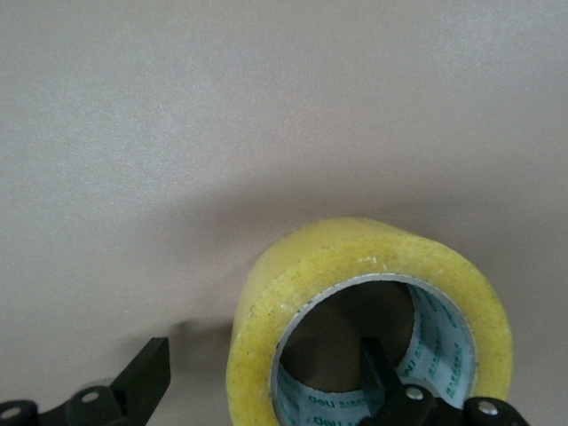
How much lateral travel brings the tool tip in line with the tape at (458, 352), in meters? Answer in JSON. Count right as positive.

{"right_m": 0.079}

